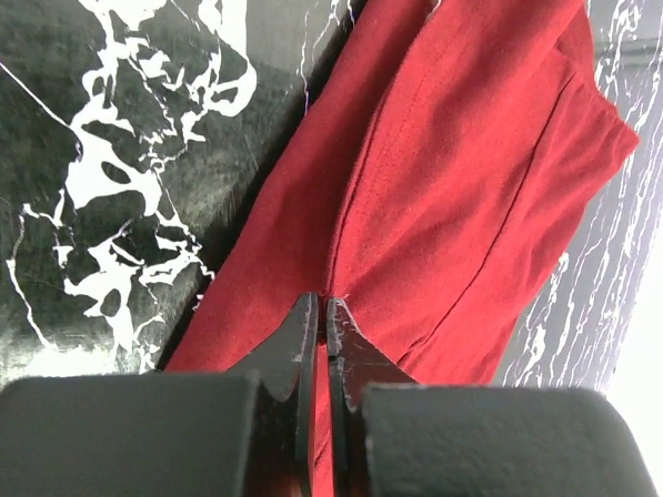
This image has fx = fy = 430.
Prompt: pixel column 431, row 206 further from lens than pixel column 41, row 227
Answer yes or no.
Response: yes

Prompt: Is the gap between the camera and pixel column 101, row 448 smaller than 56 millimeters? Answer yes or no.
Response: yes

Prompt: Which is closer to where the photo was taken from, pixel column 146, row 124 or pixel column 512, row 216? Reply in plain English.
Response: Looks like pixel column 146, row 124.

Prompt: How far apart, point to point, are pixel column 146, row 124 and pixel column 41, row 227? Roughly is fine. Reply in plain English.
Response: Best guess: 44 millimeters.

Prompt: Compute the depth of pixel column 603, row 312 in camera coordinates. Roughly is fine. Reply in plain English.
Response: Estimated at 466 millimeters.

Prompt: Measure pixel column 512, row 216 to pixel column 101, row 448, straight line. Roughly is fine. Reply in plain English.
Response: Estimated: 270 millimeters.

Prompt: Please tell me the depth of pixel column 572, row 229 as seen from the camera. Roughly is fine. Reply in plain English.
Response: Depth: 322 millimeters.

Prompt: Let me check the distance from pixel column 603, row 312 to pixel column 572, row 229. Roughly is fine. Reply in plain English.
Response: Close to 202 millimeters.

